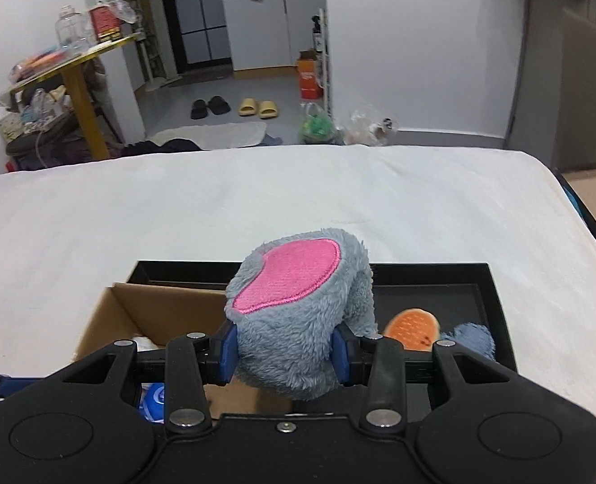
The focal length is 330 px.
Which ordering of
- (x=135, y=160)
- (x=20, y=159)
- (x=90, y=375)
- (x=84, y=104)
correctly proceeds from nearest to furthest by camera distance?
1. (x=90, y=375)
2. (x=135, y=160)
3. (x=84, y=104)
4. (x=20, y=159)

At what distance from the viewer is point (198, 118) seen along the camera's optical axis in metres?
1.989

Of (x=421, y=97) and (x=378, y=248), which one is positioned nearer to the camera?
(x=378, y=248)

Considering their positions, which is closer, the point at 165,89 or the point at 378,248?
the point at 378,248

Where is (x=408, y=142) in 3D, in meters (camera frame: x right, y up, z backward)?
(0.528, 0.476, -1.498)

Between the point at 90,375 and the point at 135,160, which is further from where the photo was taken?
the point at 135,160

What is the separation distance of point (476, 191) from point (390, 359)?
0.508 metres

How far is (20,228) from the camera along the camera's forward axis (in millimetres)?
545

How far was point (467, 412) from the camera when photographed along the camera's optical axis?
5.5 centimetres

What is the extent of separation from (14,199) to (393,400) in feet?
3.190

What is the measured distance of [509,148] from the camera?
57.23 inches

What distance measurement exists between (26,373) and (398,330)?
452mm

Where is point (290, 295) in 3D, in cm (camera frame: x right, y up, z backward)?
(-0.3, -2.0, -12.6)

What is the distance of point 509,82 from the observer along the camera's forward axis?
126.4cm

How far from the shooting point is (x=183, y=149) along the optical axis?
126.4 cm

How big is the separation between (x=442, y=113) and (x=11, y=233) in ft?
5.660

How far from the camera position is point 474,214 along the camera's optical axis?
0.457 metres

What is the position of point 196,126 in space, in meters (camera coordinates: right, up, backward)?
(-0.603, 0.695, -1.864)

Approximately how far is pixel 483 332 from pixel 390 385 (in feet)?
0.943

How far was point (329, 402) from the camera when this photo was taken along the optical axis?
0.276 metres

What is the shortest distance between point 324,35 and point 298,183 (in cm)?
125.9

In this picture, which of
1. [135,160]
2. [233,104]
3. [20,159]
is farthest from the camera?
[233,104]

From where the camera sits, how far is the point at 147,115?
220.5 centimetres
